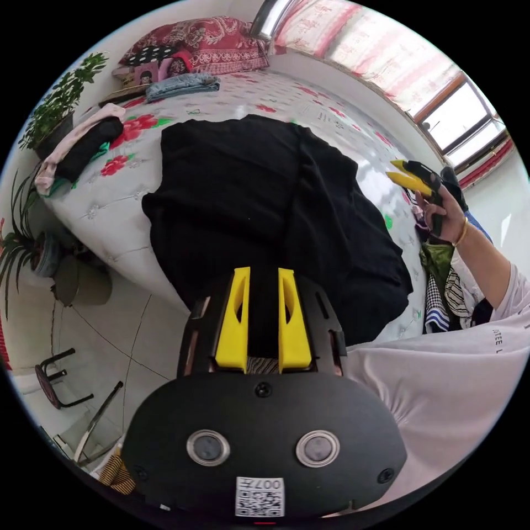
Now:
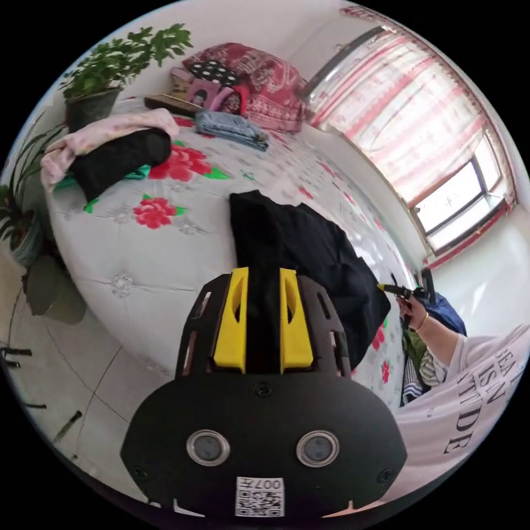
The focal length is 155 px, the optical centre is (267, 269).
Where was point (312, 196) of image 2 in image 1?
[274, 110]
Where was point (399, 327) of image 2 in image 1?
[415, 238]
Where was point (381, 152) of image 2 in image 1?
[361, 66]
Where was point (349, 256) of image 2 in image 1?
[318, 148]
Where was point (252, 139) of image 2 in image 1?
[200, 86]
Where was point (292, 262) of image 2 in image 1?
[226, 154]
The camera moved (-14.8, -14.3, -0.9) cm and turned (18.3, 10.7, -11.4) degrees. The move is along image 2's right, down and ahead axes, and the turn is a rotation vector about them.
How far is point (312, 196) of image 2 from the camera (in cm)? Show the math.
In image 1: (274, 110)
Lens distortion: too large to triangulate
Estimated depth ≈ 59.1 cm
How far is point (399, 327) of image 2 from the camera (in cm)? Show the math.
In image 1: (415, 238)
Lens distortion: too large to triangulate
Estimated depth ≈ 54.8 cm
